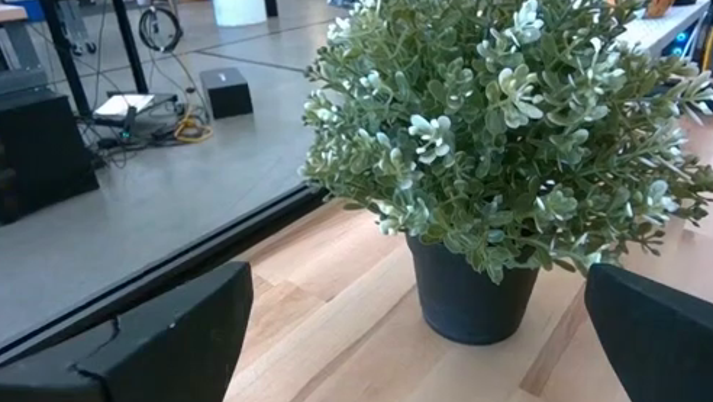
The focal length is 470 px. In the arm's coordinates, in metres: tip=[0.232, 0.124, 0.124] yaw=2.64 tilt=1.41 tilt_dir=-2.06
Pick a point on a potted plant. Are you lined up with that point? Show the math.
Potted plant: pixel (506, 124)
Where the gripper would land if it went straight down: below the image
Gap right in the image ~ 0.035 m
Gap up in the image ~ 0.074 m
Image right, in the arm's axes = (cos(yaw), sin(yaw)) = (cos(2.64), sin(2.64)) = (-0.877, 0.481)
Image up, in the arm's axes = (-sin(yaw), cos(yaw)) = (-0.481, -0.877)
Move = gap right * image right + gap up * image up = 0.035 * (-0.877, 0.481) + 0.074 * (-0.481, -0.877) = (-0.066, -0.048) m
New position = tip + move = (0.232, 0.124) + (-0.066, -0.048) = (0.166, 0.076) m
Distance to move = sqrt((-0.066)**2 + (-0.048)**2) = 0.082 m
Lined up (within 0.02 m)? 0.082 >= 0.02, so no
